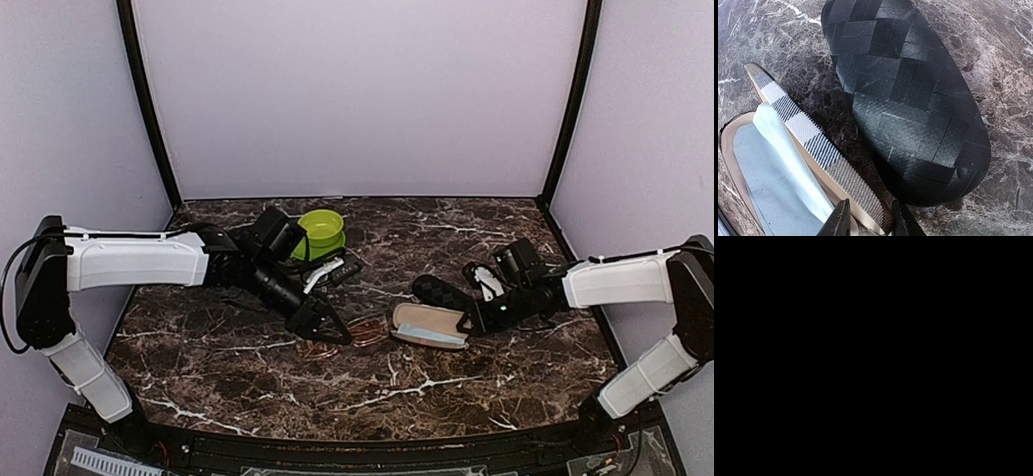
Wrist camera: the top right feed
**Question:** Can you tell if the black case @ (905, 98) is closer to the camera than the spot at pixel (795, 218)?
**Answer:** Yes.

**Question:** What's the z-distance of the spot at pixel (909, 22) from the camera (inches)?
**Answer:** 3.0 inches.

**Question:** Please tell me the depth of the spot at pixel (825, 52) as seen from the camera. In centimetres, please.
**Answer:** 13.8 centimetres.

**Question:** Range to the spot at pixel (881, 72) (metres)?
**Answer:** 0.081 metres.

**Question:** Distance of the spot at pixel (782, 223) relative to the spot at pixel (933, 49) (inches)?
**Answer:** 5.6 inches.

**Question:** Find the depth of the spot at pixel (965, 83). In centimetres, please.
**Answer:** 7.1 centimetres.

